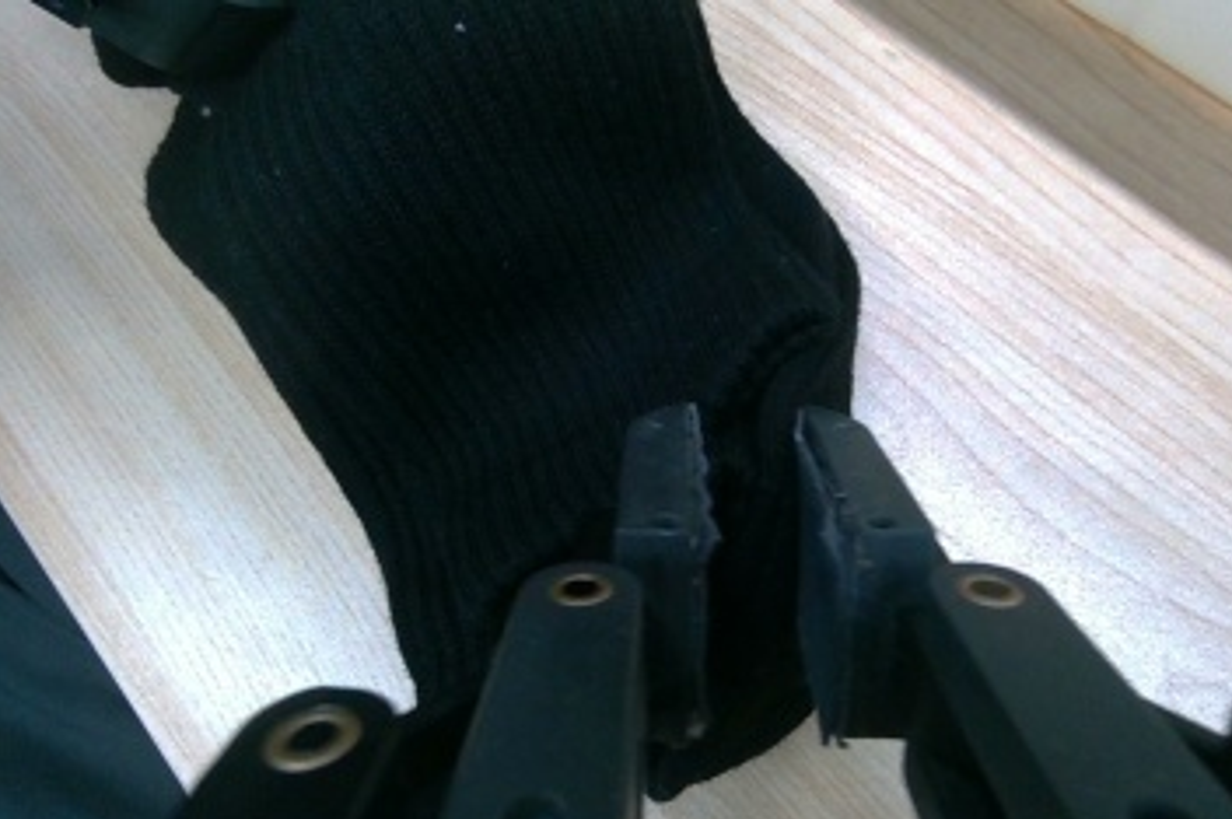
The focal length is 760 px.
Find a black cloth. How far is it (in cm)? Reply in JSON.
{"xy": [512, 246], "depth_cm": 9.9}
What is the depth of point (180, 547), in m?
0.145
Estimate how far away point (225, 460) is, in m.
0.148
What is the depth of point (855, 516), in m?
0.073
